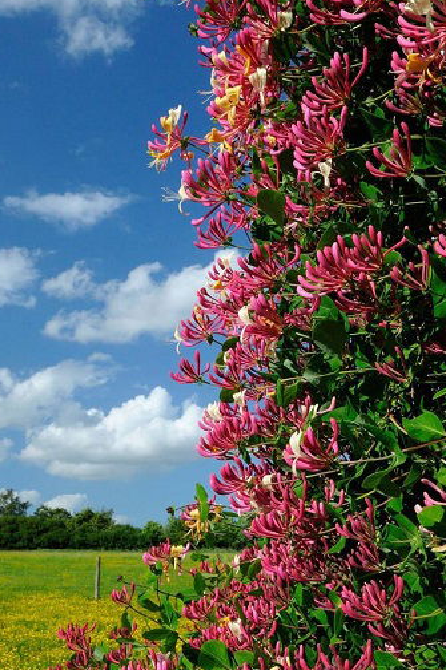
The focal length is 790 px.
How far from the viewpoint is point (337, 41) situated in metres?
2.06

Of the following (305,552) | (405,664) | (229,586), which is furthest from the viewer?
(229,586)

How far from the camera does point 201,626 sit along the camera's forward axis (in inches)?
101

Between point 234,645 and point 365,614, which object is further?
point 234,645

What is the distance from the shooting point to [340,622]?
1.79 meters

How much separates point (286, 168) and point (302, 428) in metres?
0.74

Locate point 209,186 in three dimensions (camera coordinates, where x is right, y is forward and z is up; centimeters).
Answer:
(-4, 228, 43)

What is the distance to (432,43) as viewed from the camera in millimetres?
1590

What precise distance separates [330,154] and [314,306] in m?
0.36

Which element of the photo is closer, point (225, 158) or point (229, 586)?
point (225, 158)

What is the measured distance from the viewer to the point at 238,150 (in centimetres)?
244

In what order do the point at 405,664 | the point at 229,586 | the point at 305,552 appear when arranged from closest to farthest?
the point at 405,664 < the point at 305,552 < the point at 229,586

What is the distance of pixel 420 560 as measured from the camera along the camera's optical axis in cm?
171

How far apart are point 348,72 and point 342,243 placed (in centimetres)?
42

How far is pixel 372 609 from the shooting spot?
1706 millimetres

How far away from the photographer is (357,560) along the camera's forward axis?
1.87 metres

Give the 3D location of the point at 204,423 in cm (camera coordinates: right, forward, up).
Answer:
(-6, 236, -27)

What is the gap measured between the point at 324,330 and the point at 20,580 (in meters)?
29.4

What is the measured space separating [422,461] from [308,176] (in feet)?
2.48

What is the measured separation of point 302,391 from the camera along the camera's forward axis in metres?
2.14

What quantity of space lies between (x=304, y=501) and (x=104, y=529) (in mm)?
61674

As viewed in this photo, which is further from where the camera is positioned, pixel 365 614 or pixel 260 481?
pixel 260 481

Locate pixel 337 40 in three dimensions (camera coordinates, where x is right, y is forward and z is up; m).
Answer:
(0.30, 2.06, 0.77)
